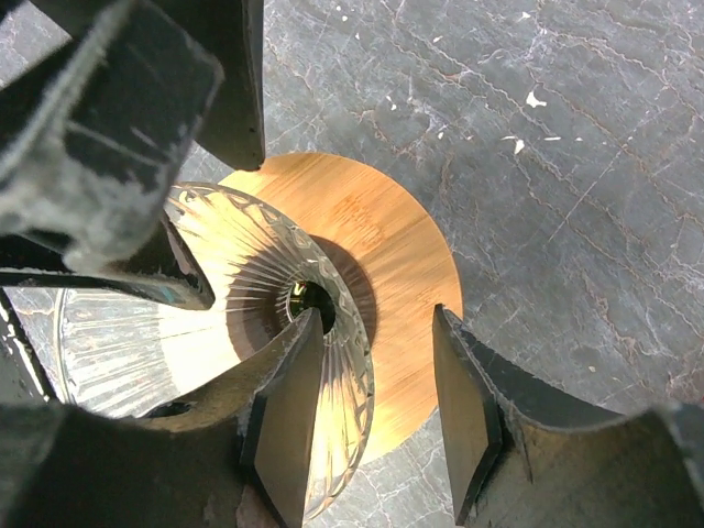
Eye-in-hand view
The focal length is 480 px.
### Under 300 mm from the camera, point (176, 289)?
Yes

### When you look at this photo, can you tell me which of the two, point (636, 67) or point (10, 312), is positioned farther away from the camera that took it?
point (10, 312)

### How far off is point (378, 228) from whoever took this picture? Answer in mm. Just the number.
169

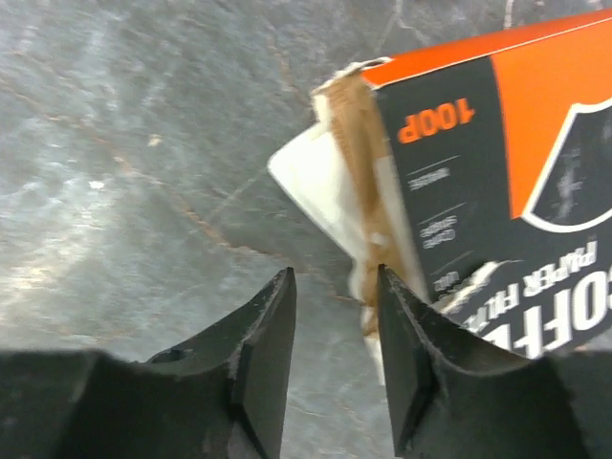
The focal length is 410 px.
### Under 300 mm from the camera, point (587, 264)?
Yes

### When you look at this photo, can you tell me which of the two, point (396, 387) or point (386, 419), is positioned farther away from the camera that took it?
point (386, 419)

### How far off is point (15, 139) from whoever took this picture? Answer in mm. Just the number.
134

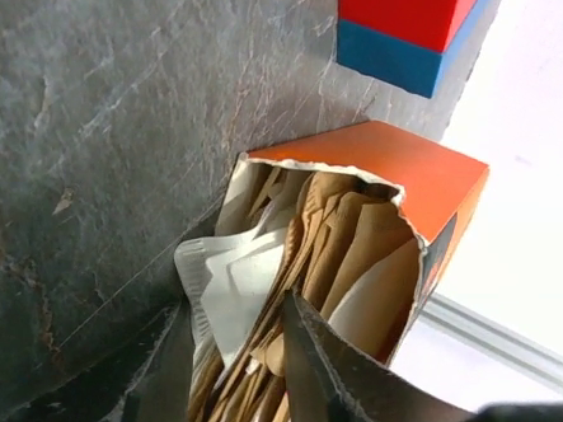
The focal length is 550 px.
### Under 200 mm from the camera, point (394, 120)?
No

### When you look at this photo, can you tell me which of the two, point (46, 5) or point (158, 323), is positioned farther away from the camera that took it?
point (158, 323)

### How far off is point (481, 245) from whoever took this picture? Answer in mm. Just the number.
630

